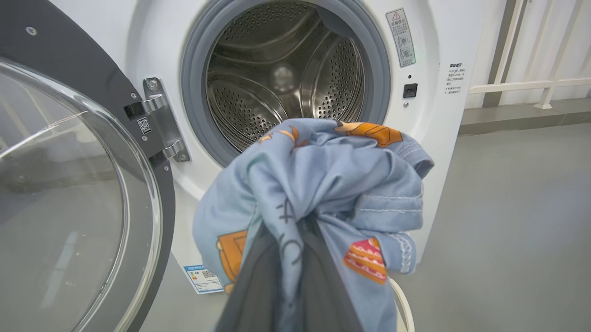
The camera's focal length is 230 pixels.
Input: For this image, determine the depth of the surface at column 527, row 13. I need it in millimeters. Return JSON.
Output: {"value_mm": 1022}
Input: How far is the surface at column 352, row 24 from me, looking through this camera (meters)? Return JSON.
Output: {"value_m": 0.30}
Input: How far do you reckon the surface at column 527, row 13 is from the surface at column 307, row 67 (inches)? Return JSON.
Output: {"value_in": 50}
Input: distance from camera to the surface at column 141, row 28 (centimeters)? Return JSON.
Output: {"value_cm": 27}
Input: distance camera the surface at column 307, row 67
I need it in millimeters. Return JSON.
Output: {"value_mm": 623}
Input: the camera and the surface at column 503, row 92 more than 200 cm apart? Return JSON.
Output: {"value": false}
